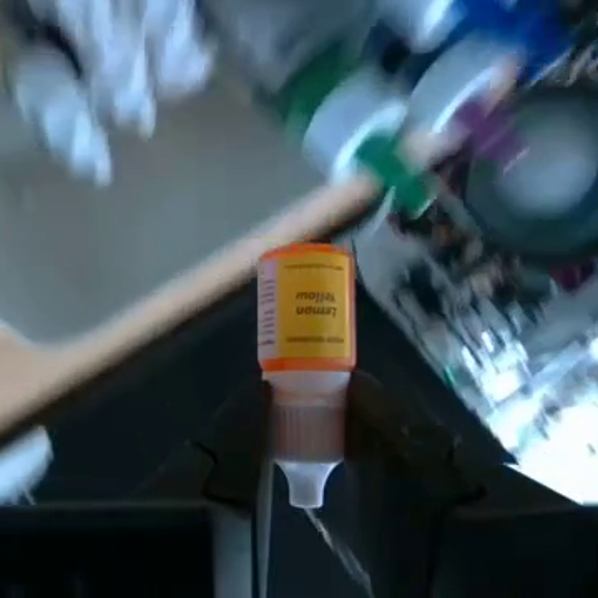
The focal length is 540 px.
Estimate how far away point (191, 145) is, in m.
0.228
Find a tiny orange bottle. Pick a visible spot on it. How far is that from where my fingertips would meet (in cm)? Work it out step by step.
Where the fingertips would meet: pixel (305, 393), depth: about 10.9 cm
Tiny orange bottle: pixel (308, 268), depth: about 9.7 cm
Ahead = object depth - fingertip depth = 9.7 - 10.9 = -1.2 cm
Right of the fingertips: about -0.1 cm
Down from the fingertips: about -2.5 cm
Distance = sqrt(ahead^2 + right^2 + down^2) = sqrt((-1.2)^2 + (-0.1)^2 + (-2.5)^2) = 2.8 cm
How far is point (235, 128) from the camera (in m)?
0.233
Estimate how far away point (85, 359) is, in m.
0.476
